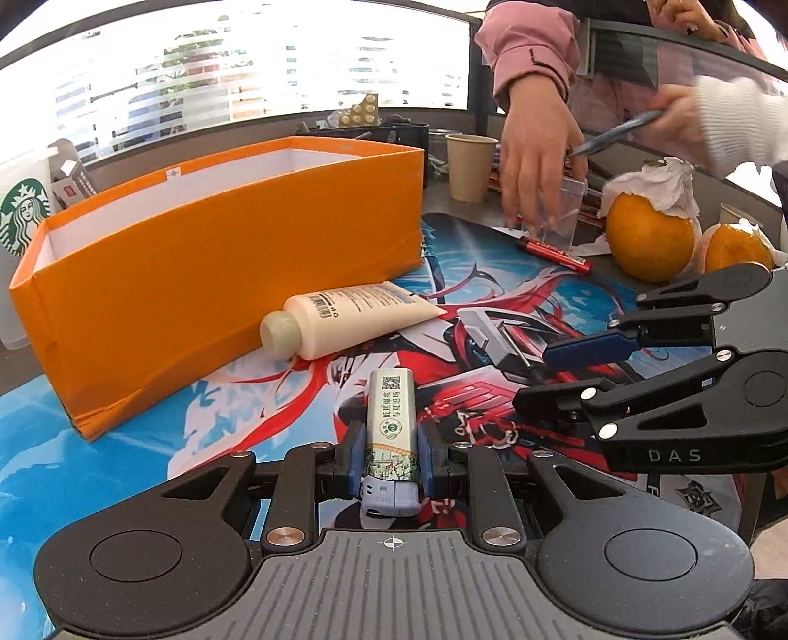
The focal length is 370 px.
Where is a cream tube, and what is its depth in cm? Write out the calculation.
Location: (345, 320)
Opposite edges: (340, 288), (358, 343)
Apparent size = √((358 − 340)² + (343 − 288)²) = 58 px
Real size ≈ 3.6 cm
Distance = focal length × real size / apparent size = 370 × 3.6 / 58 = 23.0 cm
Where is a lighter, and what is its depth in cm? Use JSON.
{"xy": [392, 433], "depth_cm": 12.7}
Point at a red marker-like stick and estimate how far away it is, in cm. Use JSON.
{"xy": [554, 251], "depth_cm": 33.7}
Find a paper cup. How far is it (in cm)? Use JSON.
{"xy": [468, 168], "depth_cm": 46.7}
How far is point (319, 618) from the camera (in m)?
0.04
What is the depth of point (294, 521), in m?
0.07
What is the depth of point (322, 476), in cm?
9.3
